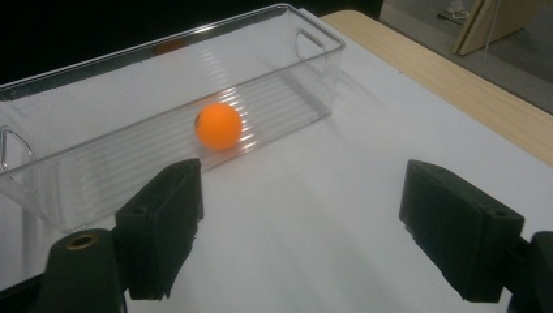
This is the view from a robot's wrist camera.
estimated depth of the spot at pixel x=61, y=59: 94.9 cm
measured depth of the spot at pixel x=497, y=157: 24.5 cm
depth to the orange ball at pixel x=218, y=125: 22.3 cm
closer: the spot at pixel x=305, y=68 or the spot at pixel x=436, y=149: the spot at pixel x=305, y=68
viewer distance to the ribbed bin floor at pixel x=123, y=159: 19.5 cm
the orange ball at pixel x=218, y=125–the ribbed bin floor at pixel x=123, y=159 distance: 7.2 cm
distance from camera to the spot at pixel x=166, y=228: 6.9 cm
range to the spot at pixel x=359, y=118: 28.0 cm
